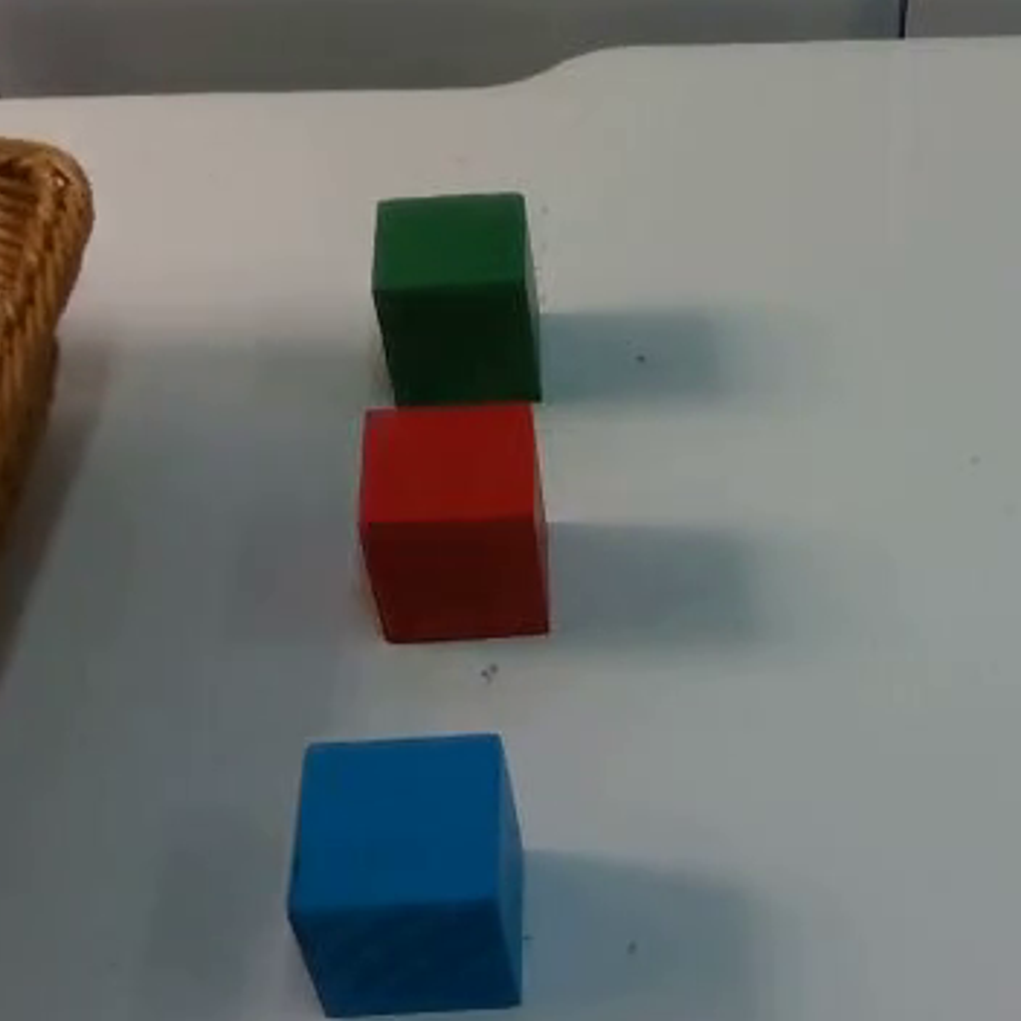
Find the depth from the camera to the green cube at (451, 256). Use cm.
From the viewpoint of this photo, the green cube at (451, 256) is 58.5 cm away.
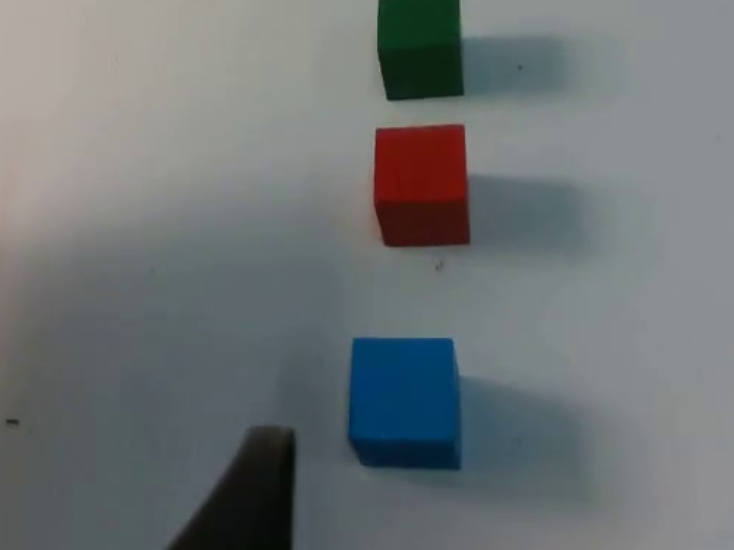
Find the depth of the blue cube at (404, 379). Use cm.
From the viewpoint of this photo, the blue cube at (404, 379) is 41.4 cm away.
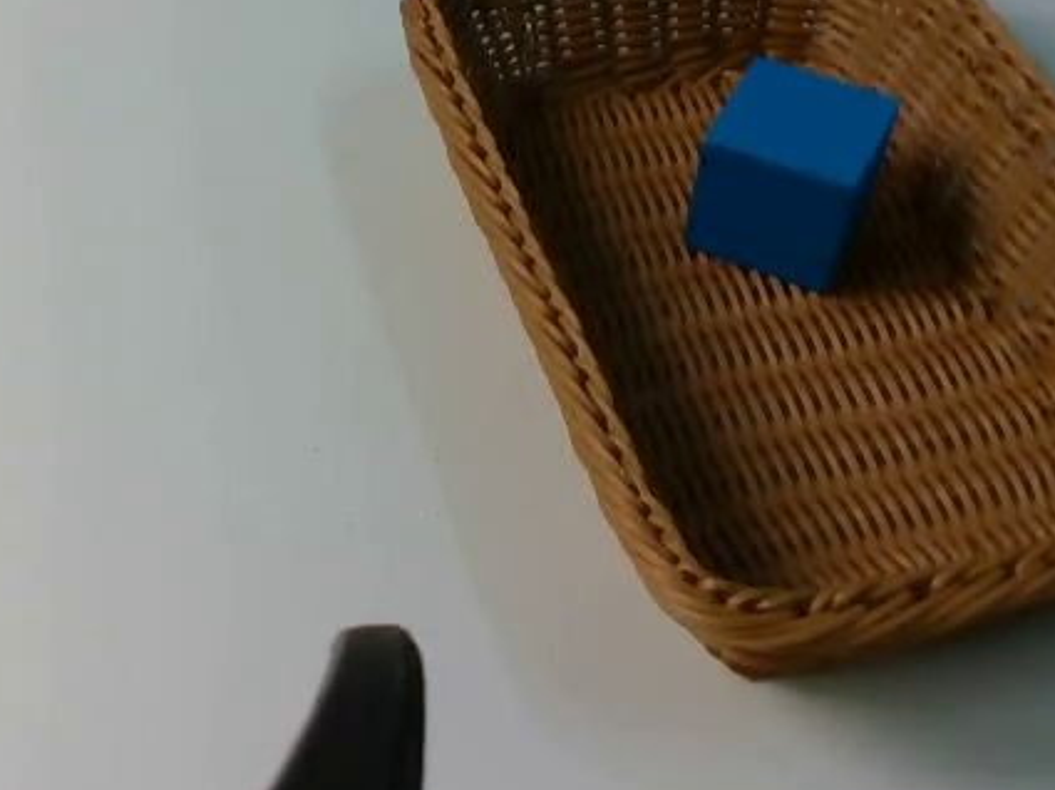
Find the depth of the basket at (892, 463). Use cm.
From the viewpoint of this photo, the basket at (892, 463) is 48.0 cm away.
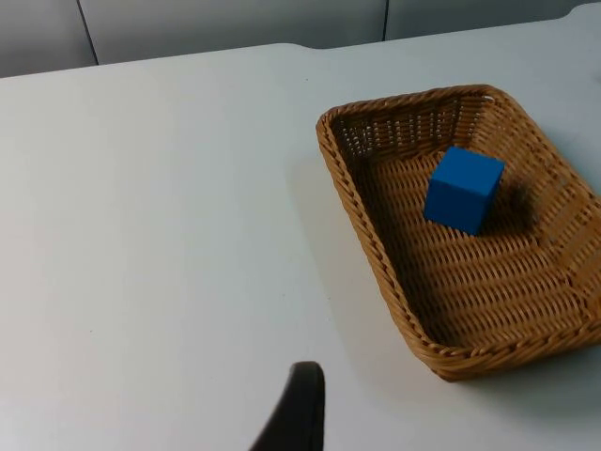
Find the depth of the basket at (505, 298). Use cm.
From the viewpoint of this photo, the basket at (505, 298) is 48.1 cm away.
